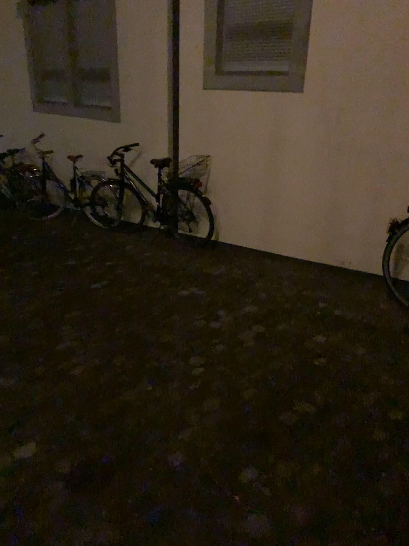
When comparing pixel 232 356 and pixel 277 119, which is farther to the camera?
pixel 277 119

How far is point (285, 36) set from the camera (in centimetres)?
374

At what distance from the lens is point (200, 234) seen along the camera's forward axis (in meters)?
4.62

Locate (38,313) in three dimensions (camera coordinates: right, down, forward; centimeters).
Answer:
(-120, 34, 328)

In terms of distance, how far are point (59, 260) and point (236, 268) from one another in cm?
177

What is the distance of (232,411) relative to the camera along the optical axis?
2.17m

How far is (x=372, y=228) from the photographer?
3553 millimetres

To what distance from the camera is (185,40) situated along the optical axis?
439cm

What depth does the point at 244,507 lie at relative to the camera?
5.37 ft

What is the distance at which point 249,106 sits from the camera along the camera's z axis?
13.3 ft

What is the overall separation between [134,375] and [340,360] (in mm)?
1181

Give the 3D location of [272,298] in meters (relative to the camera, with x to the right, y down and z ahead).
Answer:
(0.53, 0.24, 3.45)

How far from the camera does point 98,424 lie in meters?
2.11

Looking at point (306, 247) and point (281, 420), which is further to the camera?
point (306, 247)

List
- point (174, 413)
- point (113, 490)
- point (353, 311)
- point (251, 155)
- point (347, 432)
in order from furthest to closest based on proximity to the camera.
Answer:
point (251, 155), point (353, 311), point (174, 413), point (347, 432), point (113, 490)

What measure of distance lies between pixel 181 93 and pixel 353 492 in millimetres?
3958

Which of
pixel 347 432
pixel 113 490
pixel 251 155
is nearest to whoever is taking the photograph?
pixel 113 490

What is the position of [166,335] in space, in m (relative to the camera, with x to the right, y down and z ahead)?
(-0.25, 0.44, 2.95)

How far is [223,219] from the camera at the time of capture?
4613mm

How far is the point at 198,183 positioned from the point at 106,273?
137 cm

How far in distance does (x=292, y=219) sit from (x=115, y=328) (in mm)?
1920

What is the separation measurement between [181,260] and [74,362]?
1955 mm

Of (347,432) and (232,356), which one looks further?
(232,356)
